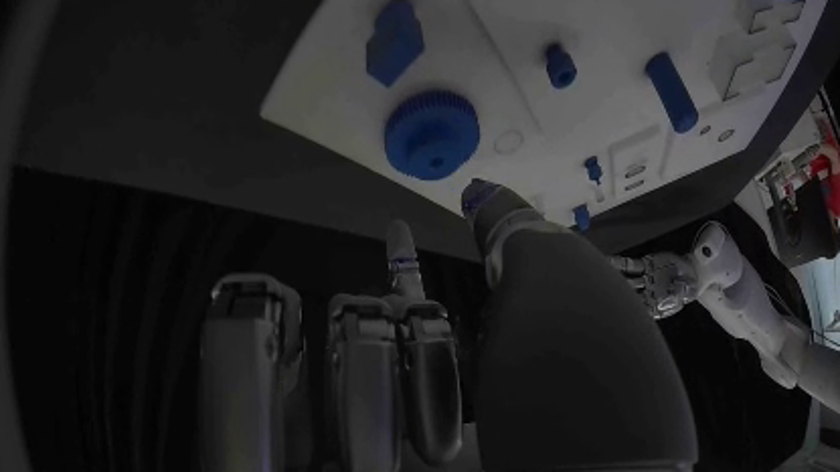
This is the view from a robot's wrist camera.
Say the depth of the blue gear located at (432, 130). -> 15.3 centimeters.
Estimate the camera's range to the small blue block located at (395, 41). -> The small blue block located at (395, 41) sits about 8.6 centimeters away.
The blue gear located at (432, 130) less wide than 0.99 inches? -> nope
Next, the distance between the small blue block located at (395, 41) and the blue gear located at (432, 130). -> Close to 6.7 centimeters.
